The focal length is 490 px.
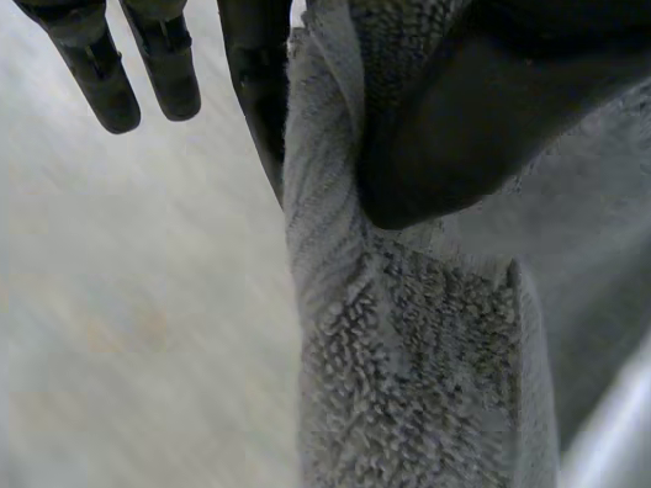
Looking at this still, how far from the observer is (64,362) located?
1.701 ft

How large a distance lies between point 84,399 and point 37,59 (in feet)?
1.412

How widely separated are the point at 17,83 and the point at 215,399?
463 millimetres

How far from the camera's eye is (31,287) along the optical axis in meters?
0.535

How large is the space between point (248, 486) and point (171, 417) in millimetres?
112

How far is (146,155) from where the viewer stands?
23.88 inches

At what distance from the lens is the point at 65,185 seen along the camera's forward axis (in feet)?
1.894

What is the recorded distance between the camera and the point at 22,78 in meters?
0.608

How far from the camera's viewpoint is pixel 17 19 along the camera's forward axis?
0.633m

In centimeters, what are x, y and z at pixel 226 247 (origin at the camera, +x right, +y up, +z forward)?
(-12.1, -0.4, 59.0)

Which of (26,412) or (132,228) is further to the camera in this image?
(132,228)

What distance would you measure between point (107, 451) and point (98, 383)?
0.072 meters

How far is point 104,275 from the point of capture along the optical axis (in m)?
0.553

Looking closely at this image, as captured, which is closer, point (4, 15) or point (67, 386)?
point (67, 386)

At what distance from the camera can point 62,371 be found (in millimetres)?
515

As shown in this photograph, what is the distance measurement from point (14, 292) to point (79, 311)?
7.3 centimetres

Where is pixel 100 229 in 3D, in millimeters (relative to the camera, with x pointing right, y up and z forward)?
(-265, 17, 568)

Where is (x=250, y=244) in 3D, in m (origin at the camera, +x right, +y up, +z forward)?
(-0.092, -0.001, 0.596)

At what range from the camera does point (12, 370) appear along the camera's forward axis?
0.507 m

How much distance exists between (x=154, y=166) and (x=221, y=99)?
0.130 meters
